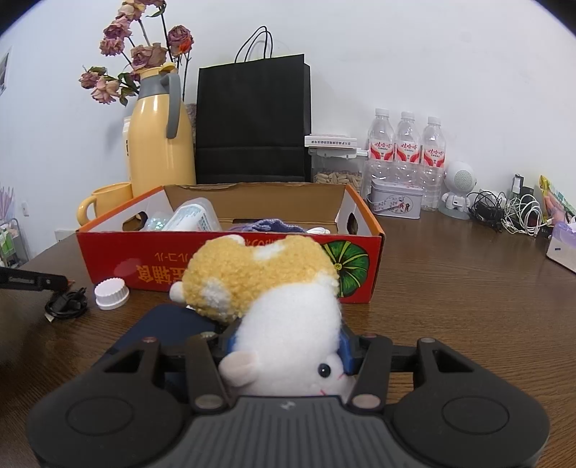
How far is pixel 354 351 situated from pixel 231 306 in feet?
0.227

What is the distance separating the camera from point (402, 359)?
0.085m

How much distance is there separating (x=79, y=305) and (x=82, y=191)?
91.9cm

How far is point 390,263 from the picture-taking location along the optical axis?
330 mm

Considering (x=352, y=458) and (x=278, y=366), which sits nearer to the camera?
(x=352, y=458)

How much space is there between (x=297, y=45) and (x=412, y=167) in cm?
41.2

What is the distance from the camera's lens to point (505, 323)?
0.208 metres

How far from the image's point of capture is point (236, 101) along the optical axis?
50.0 centimetres

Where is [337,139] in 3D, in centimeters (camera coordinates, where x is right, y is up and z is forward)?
(8.8, 22.1, 45.4)

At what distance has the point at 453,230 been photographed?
45.9 centimetres

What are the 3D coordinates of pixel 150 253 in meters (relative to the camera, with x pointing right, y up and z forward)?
(-0.136, 0.006, 0.238)

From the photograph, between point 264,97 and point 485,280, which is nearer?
point 485,280

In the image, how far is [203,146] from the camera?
0.555 m

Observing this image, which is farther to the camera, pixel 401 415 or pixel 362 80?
pixel 362 80

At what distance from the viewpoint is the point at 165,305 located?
199 millimetres

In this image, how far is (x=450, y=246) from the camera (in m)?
0.384

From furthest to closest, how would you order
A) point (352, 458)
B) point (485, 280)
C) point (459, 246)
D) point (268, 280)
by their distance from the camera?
point (459, 246) > point (485, 280) > point (268, 280) > point (352, 458)

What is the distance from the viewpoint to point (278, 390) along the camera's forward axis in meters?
0.087

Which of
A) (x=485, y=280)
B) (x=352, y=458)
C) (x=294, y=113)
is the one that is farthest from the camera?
(x=294, y=113)

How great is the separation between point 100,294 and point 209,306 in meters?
0.171

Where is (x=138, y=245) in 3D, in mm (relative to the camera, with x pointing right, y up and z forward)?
(-149, 14, 234)

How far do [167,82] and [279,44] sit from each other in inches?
12.16

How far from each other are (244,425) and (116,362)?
50mm
